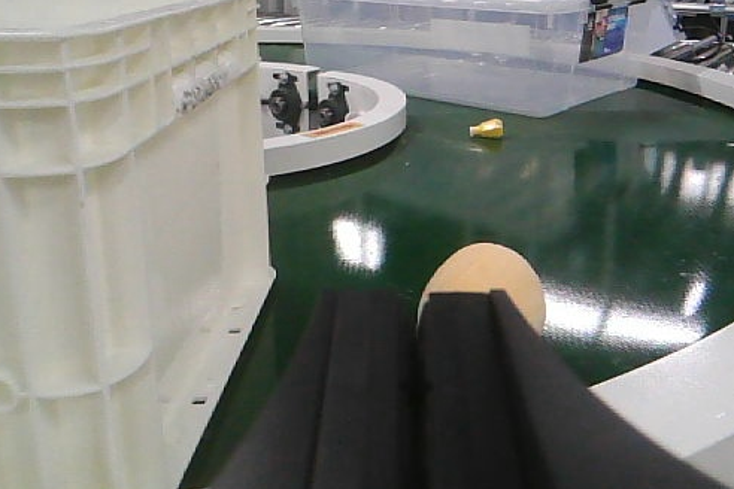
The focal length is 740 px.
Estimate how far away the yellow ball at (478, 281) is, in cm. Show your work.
Actual size ~ 6.9 cm
Endpoints: (433, 274), (543, 292)
Apparent size = sqrt((543 - 433)**2 + (292 - 274)**2) = 111 px
Distance from the camera = focal length * actual size / apparent size = 740 * 6.9 / 111 = 46.0 cm
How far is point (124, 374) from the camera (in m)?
0.31
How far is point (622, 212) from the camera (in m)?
0.71
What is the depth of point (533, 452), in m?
0.08
